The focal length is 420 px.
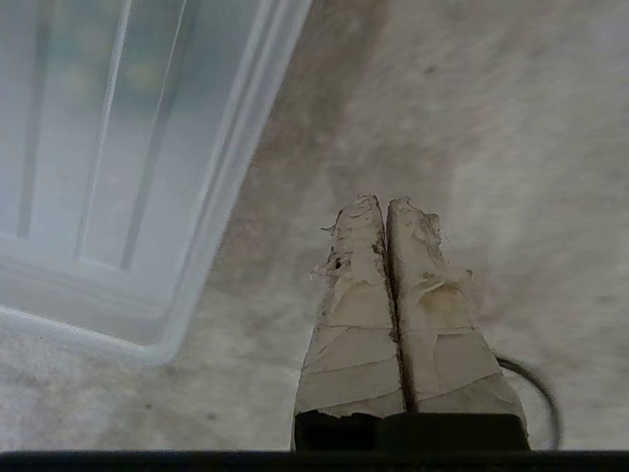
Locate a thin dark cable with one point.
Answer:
(536, 383)

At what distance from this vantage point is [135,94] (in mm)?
209

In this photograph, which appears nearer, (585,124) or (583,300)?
(585,124)

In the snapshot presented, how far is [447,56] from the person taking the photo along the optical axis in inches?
8.19

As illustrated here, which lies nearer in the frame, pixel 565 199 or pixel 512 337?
pixel 565 199

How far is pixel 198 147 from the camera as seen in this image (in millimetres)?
223

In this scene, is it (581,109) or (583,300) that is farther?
(583,300)

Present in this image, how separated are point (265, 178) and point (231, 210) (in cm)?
2.7

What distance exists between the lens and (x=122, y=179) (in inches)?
9.06

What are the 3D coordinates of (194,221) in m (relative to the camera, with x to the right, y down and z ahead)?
(-0.066, -0.008, 0.243)

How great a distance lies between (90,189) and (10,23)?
0.259 ft

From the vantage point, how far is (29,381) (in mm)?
293

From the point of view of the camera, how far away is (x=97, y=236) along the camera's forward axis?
9.65 inches

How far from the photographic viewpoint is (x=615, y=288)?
0.965 feet

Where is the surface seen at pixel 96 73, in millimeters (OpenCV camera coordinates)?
(-101, -76, 204)

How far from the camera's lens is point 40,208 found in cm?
23.5

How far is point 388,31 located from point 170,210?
0.15 m

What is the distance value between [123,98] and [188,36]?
44 millimetres
